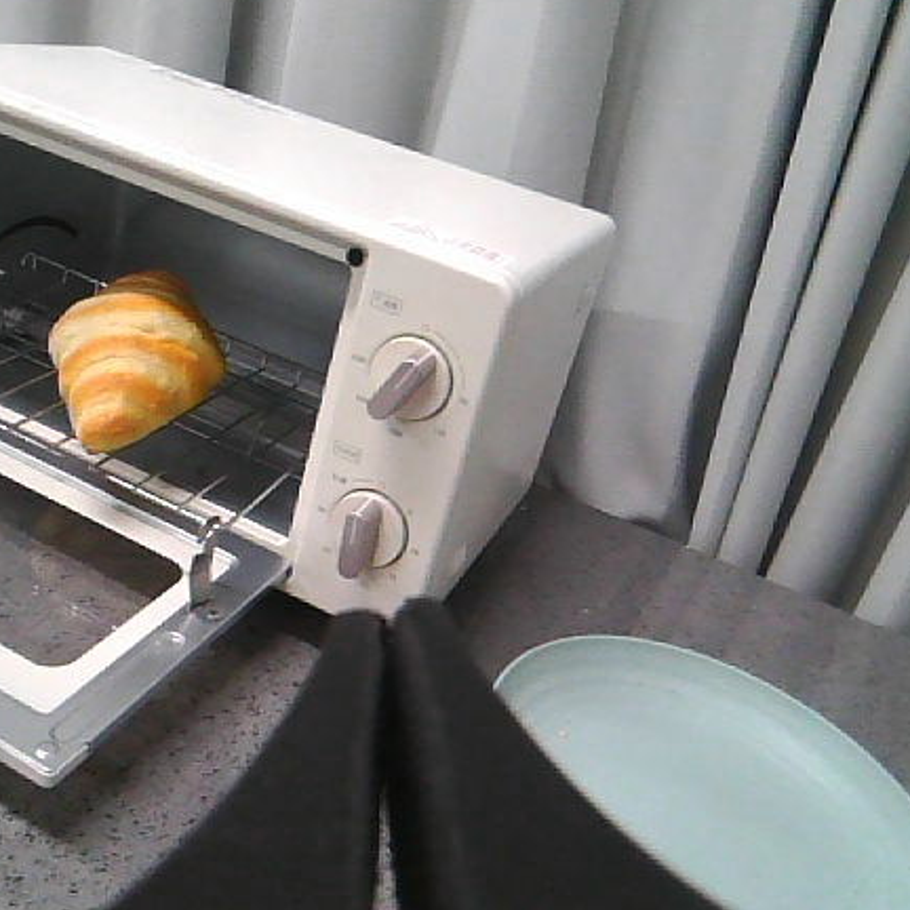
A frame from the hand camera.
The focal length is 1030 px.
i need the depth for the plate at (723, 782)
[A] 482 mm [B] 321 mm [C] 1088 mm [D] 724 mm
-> [A]
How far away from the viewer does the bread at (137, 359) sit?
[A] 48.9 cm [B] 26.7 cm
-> [A]
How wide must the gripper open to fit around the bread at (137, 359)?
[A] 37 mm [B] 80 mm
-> [B]
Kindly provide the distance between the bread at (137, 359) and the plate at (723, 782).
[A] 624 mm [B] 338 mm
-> [B]
